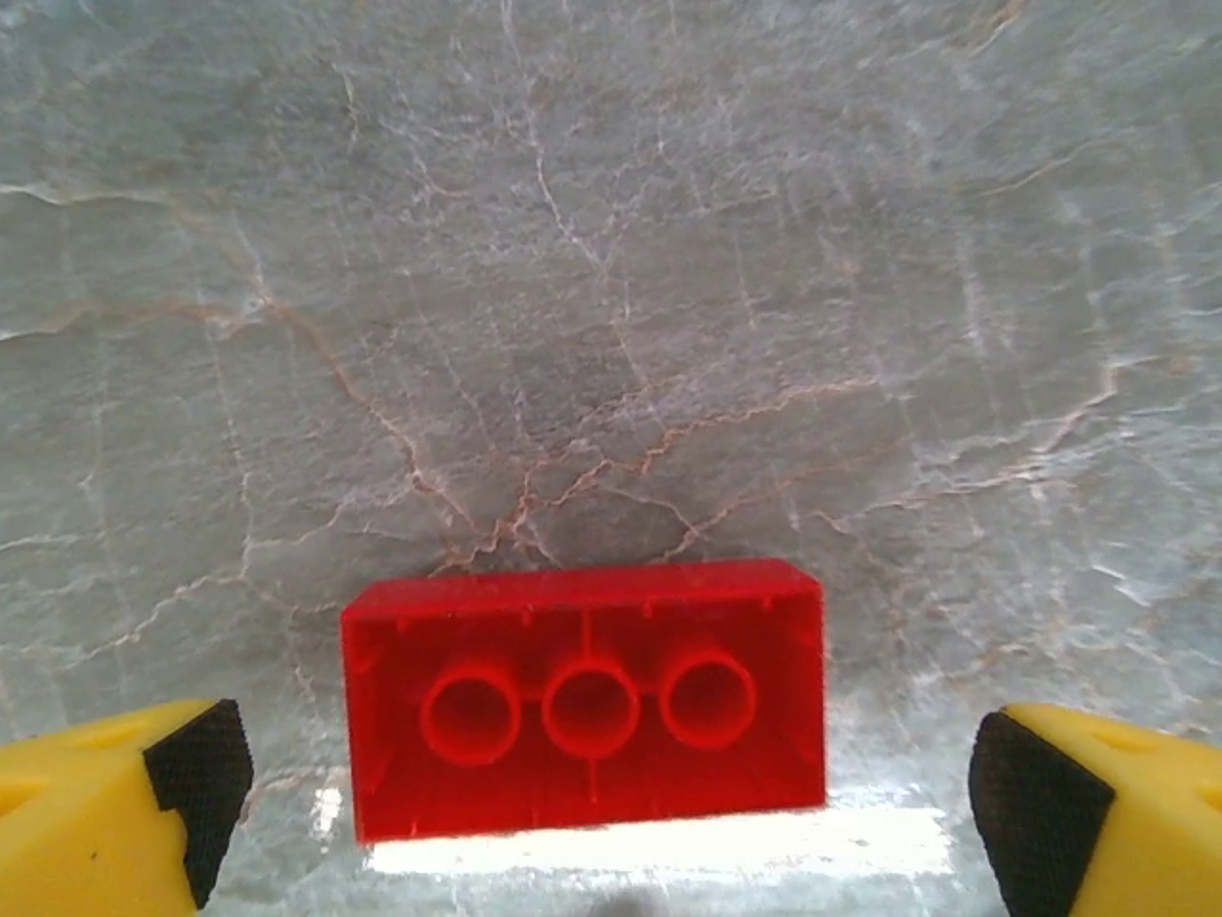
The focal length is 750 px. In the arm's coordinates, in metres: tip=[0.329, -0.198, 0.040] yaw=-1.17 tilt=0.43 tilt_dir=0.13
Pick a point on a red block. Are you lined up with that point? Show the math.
Red block: at (554, 698)
Where the gripper would land: (604, 713)
Error right in the image ≈ -0.006 m
Error up in the image ≈ 0.003 m
Image right, in the arm's axes = (cos(yaw), sin(yaw)) = (cos(-1.17), sin(-1.17)) = (0.390, -0.921)
Image up, in the arm's axes = (-sin(yaw), cos(yaw)) = (0.921, 0.390)
Move = error right × image right + error up × image up = -0.006 × (0.390, -0.921) + 0.003 × (0.921, 0.390) = (0.000, 0.007) m
New position = tip + move = (0.329, -0.198) + (0.000, 0.007) = (0.329, -0.191) m
Length of the move = √(0.000² + 0.007²) = 0.007 m
Lined up (within 0.02 m)? 0.007 < 0.02, so yes
